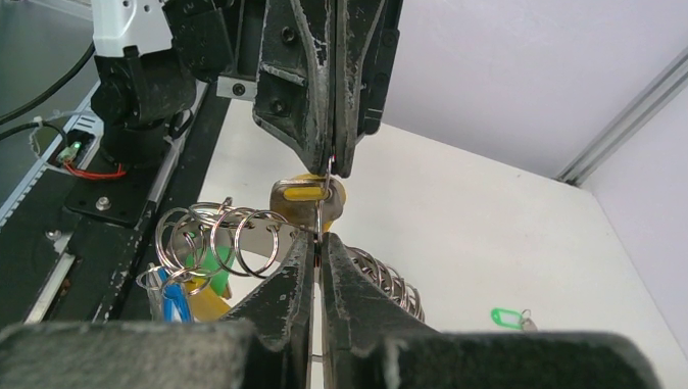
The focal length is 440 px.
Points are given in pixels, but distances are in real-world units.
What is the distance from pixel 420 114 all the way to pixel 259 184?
15.51 inches

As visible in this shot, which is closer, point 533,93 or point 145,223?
point 145,223

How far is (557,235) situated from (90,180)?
0.68 m

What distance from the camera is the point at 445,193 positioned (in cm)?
68.6

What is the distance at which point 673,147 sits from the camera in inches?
28.89

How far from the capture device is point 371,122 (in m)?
0.21

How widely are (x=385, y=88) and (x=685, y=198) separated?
70.2 cm

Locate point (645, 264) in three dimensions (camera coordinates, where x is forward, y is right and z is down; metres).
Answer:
(0.729, 0.487, 0.114)

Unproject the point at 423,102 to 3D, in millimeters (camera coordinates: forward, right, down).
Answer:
(807, 143, -168)

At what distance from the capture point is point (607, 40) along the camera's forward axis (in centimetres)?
72.5

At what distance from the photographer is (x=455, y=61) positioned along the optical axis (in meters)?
0.75

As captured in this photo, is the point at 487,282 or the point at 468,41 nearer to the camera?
the point at 487,282

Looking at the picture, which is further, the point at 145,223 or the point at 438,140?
the point at 438,140

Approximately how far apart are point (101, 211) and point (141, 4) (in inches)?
8.02

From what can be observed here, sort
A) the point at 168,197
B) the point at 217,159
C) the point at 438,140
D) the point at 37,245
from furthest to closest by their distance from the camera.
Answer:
the point at 438,140
the point at 217,159
the point at 168,197
the point at 37,245

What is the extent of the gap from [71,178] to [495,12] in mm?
638

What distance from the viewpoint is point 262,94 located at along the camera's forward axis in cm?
19.3

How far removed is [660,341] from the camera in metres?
0.64

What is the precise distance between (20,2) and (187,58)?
0.51 meters

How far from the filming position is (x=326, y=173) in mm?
131

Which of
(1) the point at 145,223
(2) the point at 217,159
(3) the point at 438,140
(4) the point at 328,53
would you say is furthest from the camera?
(3) the point at 438,140

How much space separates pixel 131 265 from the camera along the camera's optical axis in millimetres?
412

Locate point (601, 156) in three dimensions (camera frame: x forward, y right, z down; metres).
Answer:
(0.857, 0.492, -0.072)
